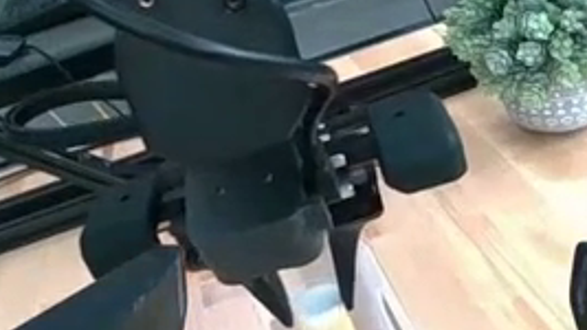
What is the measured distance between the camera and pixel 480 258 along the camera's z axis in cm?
48.4

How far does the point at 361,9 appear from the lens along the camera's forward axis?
3.368 m

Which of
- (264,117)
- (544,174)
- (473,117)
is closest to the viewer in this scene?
(264,117)

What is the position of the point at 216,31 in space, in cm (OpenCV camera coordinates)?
(-2.7, -4.8, 25.5)

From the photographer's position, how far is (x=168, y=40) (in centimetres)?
23.9

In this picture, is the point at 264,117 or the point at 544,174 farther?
the point at 544,174

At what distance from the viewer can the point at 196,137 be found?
0.276 meters

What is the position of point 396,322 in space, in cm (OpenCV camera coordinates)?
(5.3, 8.0, 36.3)

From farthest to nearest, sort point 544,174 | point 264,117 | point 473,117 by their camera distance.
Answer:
point 473,117 > point 544,174 > point 264,117

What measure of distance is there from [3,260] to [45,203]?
6.9 centimetres

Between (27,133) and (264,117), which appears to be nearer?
(264,117)

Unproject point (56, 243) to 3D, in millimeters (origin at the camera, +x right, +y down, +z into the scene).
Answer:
(-215, 71, 657)

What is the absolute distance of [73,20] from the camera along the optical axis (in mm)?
1061

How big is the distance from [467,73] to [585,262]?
618 millimetres

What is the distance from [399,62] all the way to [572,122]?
22.8cm

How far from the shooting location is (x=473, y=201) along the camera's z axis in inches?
21.27

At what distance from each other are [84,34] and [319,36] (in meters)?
2.305

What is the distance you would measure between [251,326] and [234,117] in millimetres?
252

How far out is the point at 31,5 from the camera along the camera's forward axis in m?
1.104

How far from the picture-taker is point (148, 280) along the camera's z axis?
92 millimetres

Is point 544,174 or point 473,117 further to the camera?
point 473,117

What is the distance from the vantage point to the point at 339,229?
38.0 cm

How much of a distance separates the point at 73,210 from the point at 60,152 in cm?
5.7
